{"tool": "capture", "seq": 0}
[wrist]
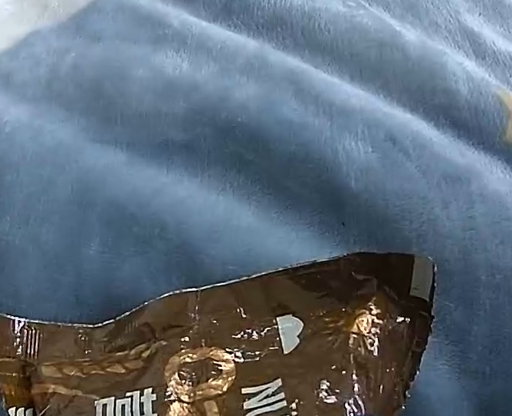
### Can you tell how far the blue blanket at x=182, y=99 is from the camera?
5.4 inches.

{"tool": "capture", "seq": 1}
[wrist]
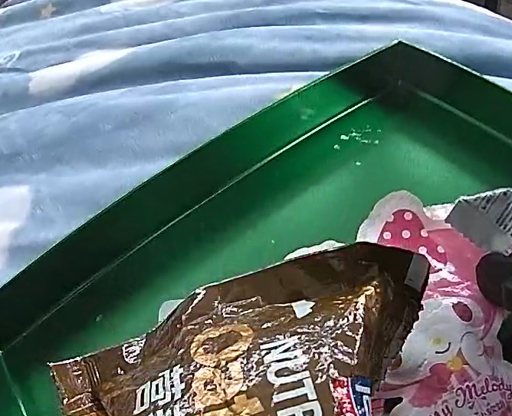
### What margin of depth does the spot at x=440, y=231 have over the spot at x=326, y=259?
2.7 inches.

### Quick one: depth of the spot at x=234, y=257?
8.7 inches.

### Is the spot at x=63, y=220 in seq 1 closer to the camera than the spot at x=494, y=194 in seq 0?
No.

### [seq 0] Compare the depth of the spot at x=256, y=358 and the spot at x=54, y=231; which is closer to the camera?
The spot at x=256, y=358.

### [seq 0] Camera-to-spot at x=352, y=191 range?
4.6 inches.

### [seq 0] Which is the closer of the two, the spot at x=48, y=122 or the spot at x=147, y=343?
The spot at x=147, y=343.

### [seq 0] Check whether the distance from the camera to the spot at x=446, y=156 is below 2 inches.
No.

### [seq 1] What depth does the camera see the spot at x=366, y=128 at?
10.6 inches.

